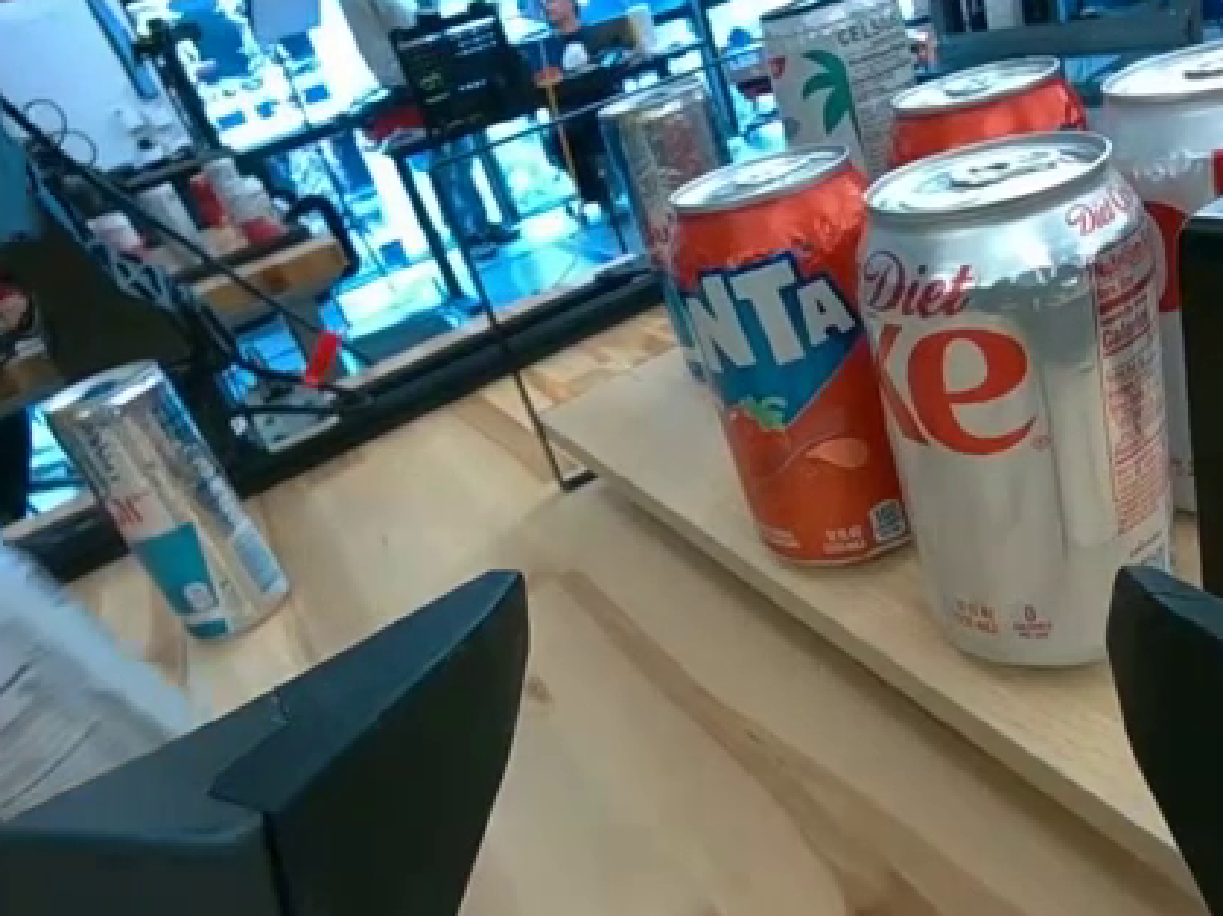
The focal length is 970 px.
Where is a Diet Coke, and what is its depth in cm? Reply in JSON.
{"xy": [1014, 377], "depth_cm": 20.4}
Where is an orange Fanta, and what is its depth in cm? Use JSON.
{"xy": [795, 348], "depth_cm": 27.3}
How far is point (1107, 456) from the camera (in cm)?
21.5
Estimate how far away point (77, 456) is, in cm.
43.2
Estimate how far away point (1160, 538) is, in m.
0.24
